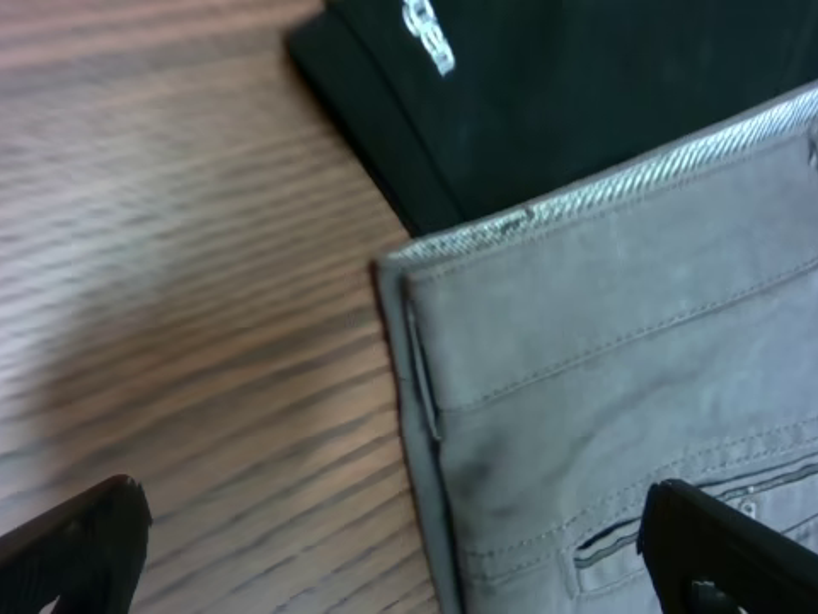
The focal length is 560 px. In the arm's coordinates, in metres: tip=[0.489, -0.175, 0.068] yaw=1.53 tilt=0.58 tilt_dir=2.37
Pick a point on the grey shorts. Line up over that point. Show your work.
Grey shorts: at (673, 324)
Spot straight below the gripper: (295, 421)
Error right in the picture ≈ 0.097 m
Error up in the picture ≈ 0.030 m
Picture right, in the arm's axes = (cos(yaw), sin(yaw)) = (cos(1.53), sin(1.53)) = (0.041, 0.999)
Picture up, in the arm's axes = (-sin(yaw), cos(yaw)) = (-0.999, 0.041)
Move = error right × picture right + error up × picture up = 0.097 × (0.041, 0.999) + 0.030 × (-0.999, 0.041) = (-0.026, 0.098) m
Goal = tip + move = (0.489, -0.175) + (-0.026, 0.098) = (0.463, -0.077) m
Distance to move = √((-0.026)² + 0.098²) = 0.101 m
Lined up before moving (within 0.02 m)? 0.101 ≥ 0.02, so no
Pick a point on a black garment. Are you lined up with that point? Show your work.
Black garment: at (587, 79)
Spot straight below the gripper: (295, 421)
Error right in the picture ≈ 0.078 m
Error up in the picture ≈ 0.101 m
Picture right, in the arm's axes = (cos(yaw), sin(yaw)) = (cos(1.53), sin(1.53)) = (0.041, 0.999)
Picture up, in the arm's axes = (-sin(yaw), cos(yaw)) = (-0.999, 0.041)
Move = error right × picture right + error up × picture up = 0.078 × (0.041, 0.999) + 0.101 × (-0.999, 0.041) = (-0.098, 0.082) m
Goal = tip + move = (0.489, -0.175) + (-0.098, 0.082) = (0.391, -0.093) m
Distance to move = √((-0.098)² + 0.082²) = 0.128 m
Lined up (within 0.02 m)? 0.128 ≥ 0.02, so no
